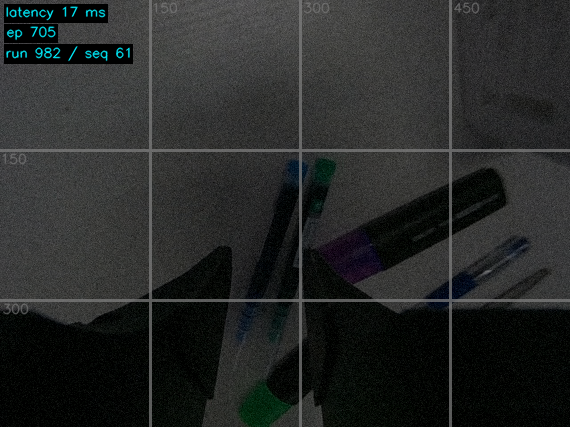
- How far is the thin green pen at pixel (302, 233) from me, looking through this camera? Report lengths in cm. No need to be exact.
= 18
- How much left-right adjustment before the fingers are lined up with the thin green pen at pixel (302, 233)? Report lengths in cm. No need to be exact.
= 2 right
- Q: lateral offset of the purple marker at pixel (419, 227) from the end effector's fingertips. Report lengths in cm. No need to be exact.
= 8 right
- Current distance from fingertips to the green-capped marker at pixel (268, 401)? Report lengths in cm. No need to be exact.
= 12
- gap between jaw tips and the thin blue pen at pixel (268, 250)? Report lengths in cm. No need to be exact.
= 4
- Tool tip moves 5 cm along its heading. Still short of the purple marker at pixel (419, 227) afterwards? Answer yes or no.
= No
